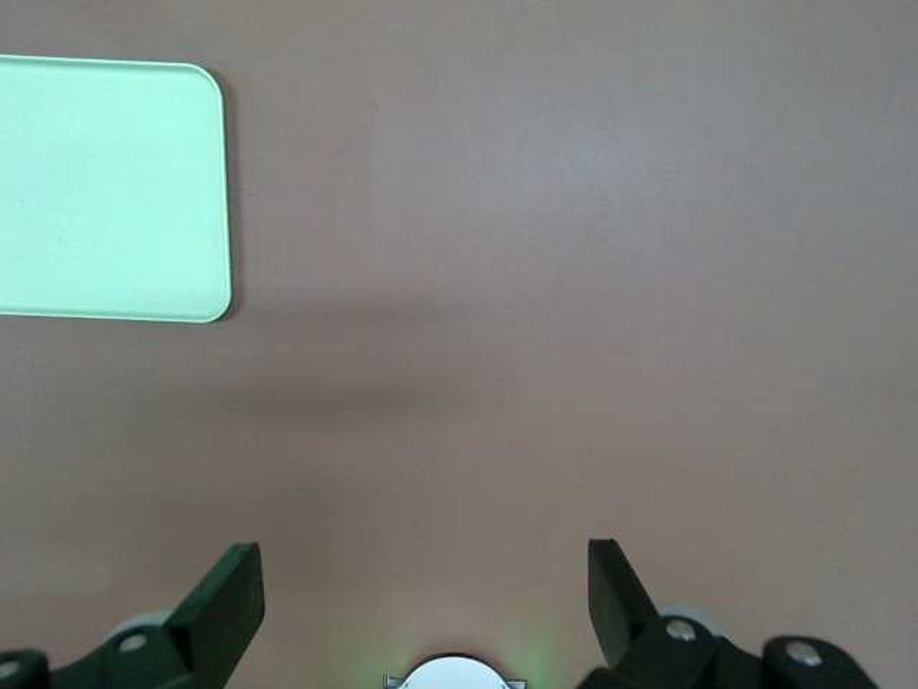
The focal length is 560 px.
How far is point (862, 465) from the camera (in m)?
0.639
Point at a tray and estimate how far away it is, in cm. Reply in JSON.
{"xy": [116, 221], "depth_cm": 59.7}
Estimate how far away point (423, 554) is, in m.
0.675
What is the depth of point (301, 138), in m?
0.576
